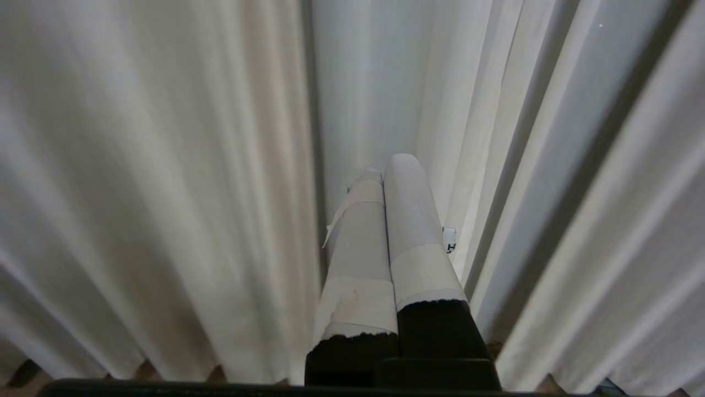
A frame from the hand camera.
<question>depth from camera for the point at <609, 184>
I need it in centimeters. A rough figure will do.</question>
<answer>approx. 71 centimeters</answer>
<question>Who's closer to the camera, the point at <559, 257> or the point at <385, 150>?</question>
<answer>the point at <385, 150></answer>
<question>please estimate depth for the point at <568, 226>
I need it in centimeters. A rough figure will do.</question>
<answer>approx. 79 centimeters</answer>
